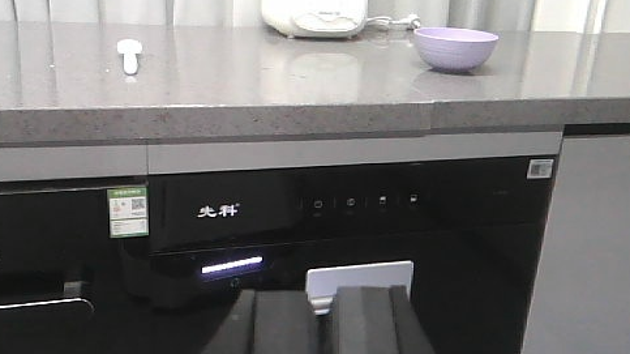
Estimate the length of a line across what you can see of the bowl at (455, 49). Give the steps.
Physical span ≈ 12.0 cm
Opposite edges: (416, 49), (493, 49)
Span in the image = 493 - 416 = 77 px
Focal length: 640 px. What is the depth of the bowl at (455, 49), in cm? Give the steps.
Distance from the camera = focal length × physical span / span in the image = 640 × 12.0 / 77 = 99.7 cm
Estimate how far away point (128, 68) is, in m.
0.91
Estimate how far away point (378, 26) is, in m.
1.46
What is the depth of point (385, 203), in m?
0.92
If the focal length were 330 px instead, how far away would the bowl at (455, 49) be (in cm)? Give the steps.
Distance from the camera = focal length × physical span / span in the image = 330 × 12.0 / 77 = 51.4 cm
